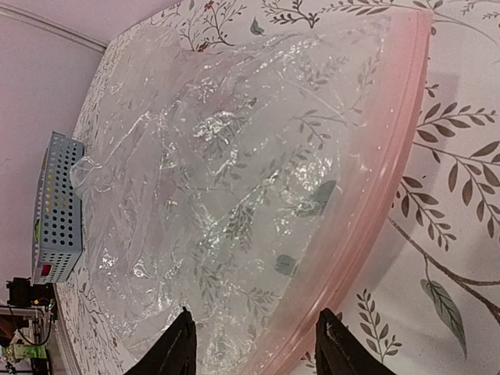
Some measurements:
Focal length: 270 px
the bag at (226, 179) sideways distance from gripper (m; count right as positive): -0.017
measured depth of the bag at (226, 179) (m): 0.181
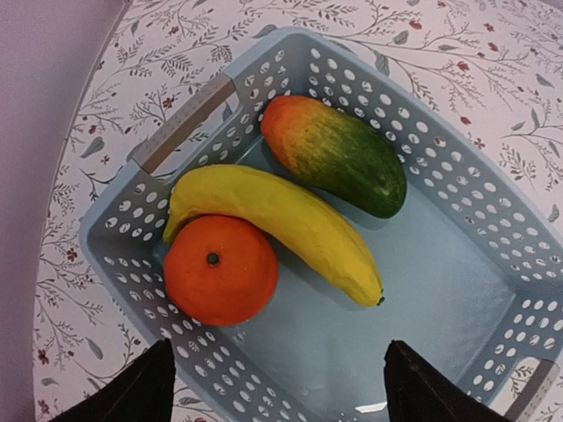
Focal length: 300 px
the mango at (339, 154) sideways distance from gripper (m; count right as positive): 0.039
measured depth of the basket at (457, 167) (m): 0.173
